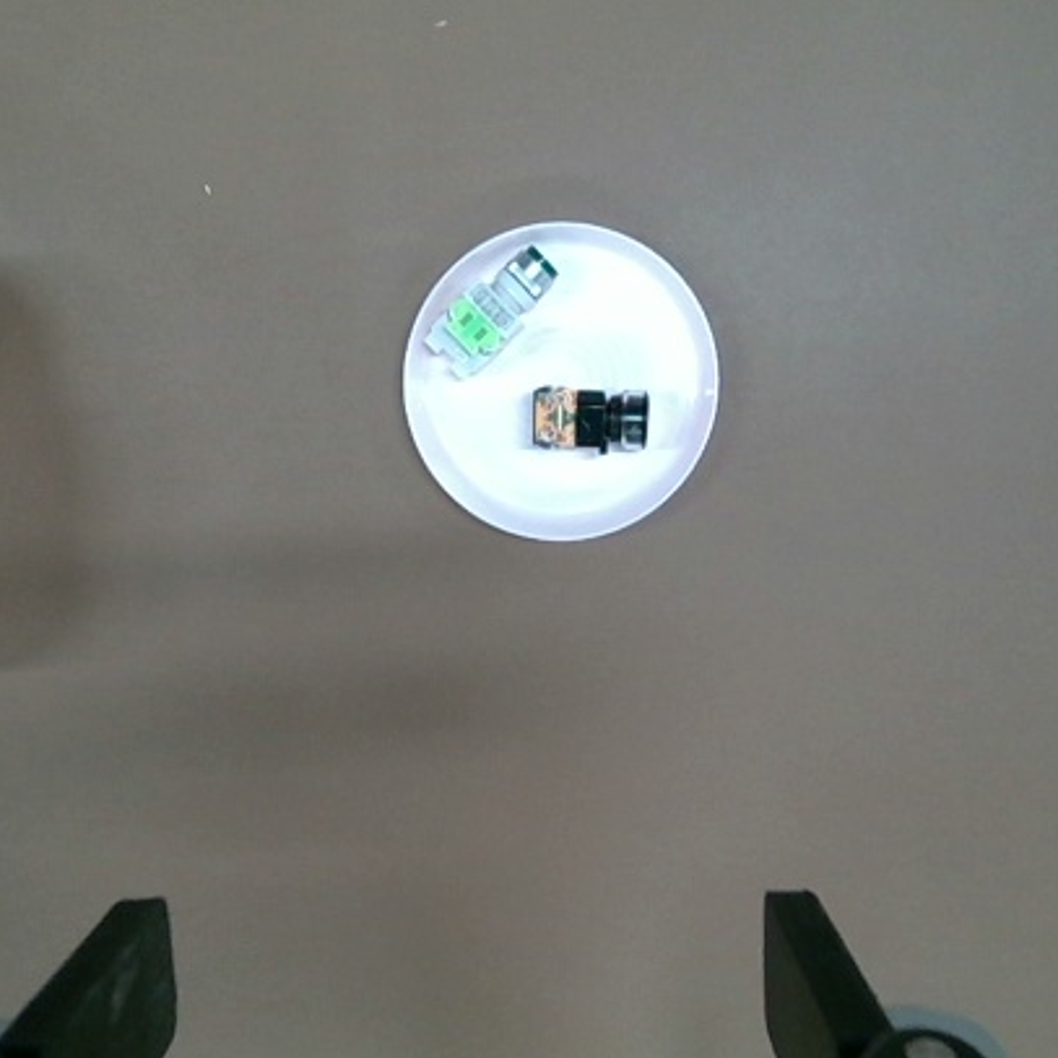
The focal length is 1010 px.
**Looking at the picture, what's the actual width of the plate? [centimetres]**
18.5

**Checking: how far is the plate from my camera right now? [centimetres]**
59.5

